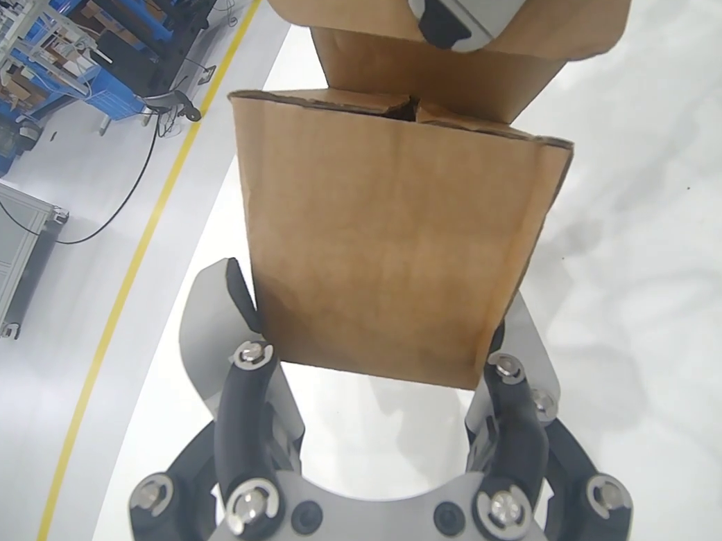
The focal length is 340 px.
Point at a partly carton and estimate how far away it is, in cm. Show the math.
Pixel: (397, 206)
Edges: (235, 123), (563, 177)
Size in the image = sqrt((563 - 235)**2 + (177 - 123)**2) = 332 px
Real size ~ 8.4 cm
Distance = focal length * real size / size in the image = 340 * 8.4 / 332 = 8.6 cm
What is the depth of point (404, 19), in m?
0.07
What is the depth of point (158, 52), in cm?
186.4
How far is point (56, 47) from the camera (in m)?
2.13
